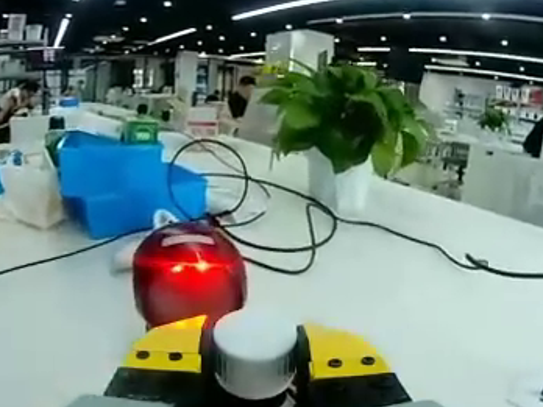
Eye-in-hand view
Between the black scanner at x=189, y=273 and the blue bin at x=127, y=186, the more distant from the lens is the blue bin.
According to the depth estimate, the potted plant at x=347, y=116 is 576 mm from the camera.
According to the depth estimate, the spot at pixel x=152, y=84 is 5357 mm from the camera.
